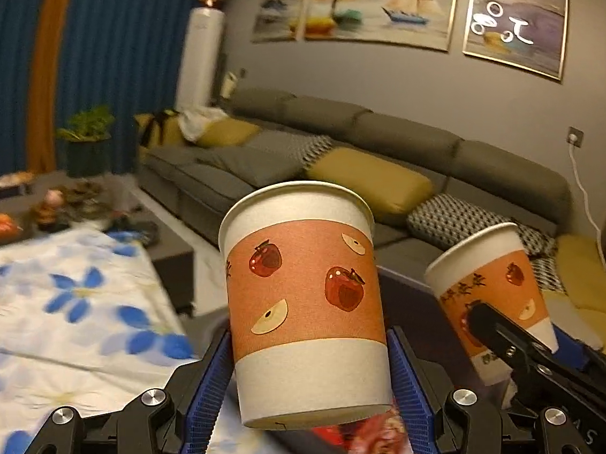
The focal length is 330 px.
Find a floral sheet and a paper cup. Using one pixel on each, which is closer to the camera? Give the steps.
Floral sheet: at (74, 338), depth ≈ 26.0 cm
Paper cup: at (294, 244), depth ≈ 10.6 cm
Comparison: 10.6 < 26.0
Closer: paper cup
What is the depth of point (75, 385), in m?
0.214
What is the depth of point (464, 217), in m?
1.292
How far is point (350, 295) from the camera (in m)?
0.101
